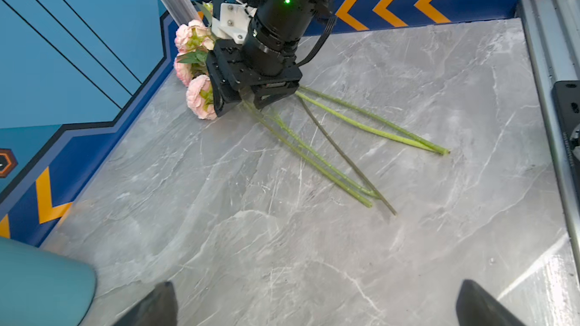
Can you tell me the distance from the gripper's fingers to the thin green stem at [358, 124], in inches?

It measures 13.5 inches.

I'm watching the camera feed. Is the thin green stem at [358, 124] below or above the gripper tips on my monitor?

The thin green stem at [358, 124] appears above the gripper tips in the photo.

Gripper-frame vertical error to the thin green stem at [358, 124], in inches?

The up/down move of the end effector in its own frame that lines it up with the thin green stem at [358, 124] is 3.7 inches down.

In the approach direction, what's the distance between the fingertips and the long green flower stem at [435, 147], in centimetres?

25.8 centimetres ahead.

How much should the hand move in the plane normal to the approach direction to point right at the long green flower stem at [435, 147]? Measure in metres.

It's 0.155 metres right and 0.093 metres down in the gripper's frame.

